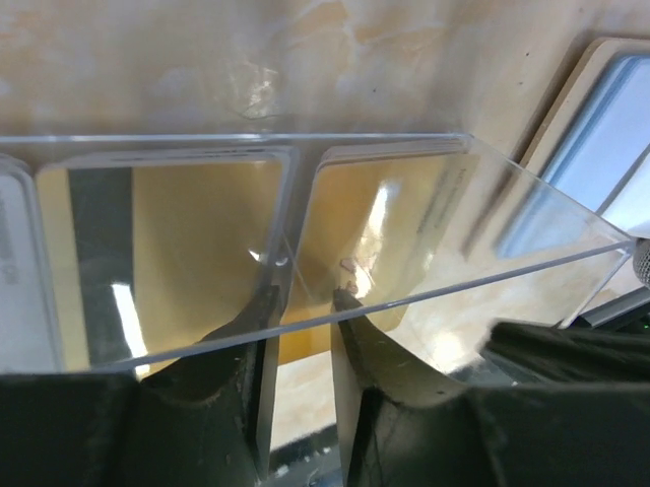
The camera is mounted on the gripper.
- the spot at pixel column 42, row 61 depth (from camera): 0.080 meters
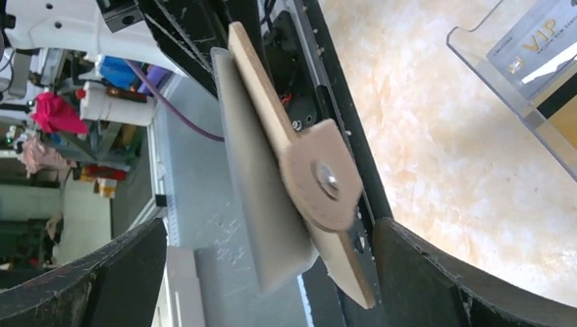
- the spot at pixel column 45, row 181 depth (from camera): 5.331 meters
